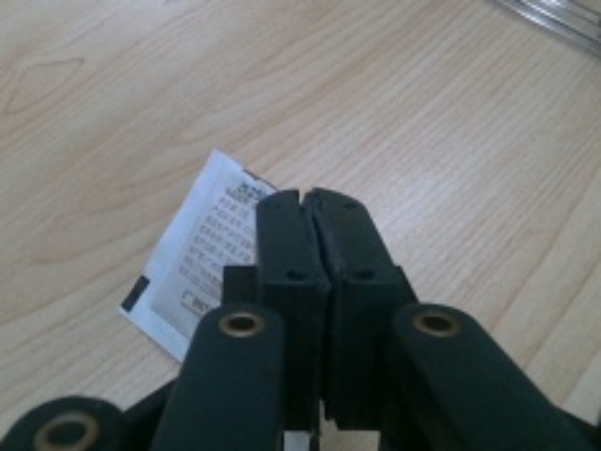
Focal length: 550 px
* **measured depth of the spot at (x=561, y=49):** 188 mm
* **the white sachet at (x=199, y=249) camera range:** 135 mm
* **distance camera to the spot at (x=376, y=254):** 88 mm
